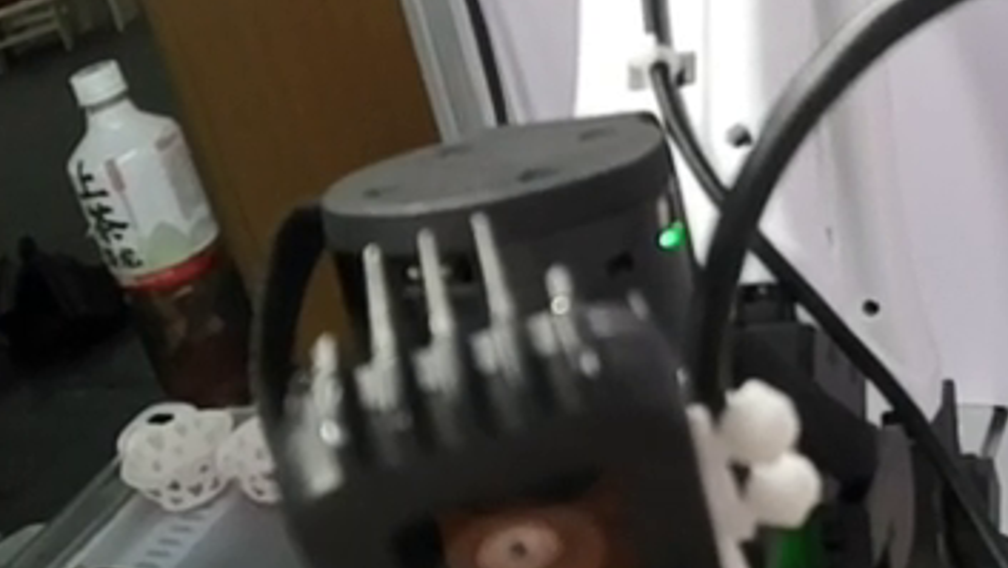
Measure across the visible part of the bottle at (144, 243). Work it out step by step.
True span ≈ 7.3 cm
Edges: (103, 259), (212, 217)
Span in pixels = √((212 - 103)² + (259 - 217)²) = 117 px
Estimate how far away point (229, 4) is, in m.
1.40
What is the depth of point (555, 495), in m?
0.12
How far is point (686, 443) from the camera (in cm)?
12.3
